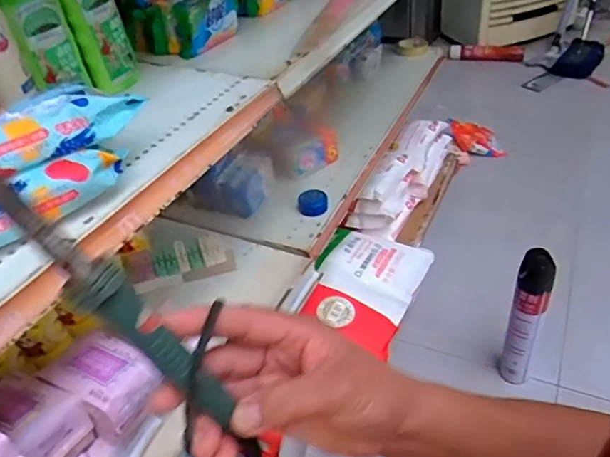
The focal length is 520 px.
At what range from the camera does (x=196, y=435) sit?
26.2cm

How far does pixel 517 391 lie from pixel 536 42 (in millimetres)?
2034

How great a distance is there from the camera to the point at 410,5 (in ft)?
6.630

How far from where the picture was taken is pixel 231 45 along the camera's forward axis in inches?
30.22

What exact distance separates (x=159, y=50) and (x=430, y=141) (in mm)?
938

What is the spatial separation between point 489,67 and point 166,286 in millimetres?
1926

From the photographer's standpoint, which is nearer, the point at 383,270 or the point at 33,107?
the point at 33,107

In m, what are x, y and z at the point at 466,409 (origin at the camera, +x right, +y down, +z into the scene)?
(0.106, 0.119, 0.335)

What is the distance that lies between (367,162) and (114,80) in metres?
0.565

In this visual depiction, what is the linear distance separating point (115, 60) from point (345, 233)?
740mm

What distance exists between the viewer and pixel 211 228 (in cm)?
92.8

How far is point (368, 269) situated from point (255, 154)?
1.241ft

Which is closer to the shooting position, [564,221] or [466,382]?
[466,382]

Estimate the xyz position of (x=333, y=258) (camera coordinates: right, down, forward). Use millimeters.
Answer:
(63, 67, 1146)

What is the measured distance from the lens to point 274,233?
2.945 feet

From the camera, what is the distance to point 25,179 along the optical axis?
16.40 inches

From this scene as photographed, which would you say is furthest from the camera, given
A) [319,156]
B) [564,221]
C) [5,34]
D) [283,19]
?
[564,221]

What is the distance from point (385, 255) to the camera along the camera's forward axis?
1193 millimetres

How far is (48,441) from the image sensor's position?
49.7cm

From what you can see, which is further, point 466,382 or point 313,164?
point 466,382

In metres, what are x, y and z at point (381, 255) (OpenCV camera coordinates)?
(0.177, 0.063, 1.190)

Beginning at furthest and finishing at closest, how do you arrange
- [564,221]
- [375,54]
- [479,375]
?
[564,221] > [375,54] > [479,375]

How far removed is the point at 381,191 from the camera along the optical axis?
4.176ft
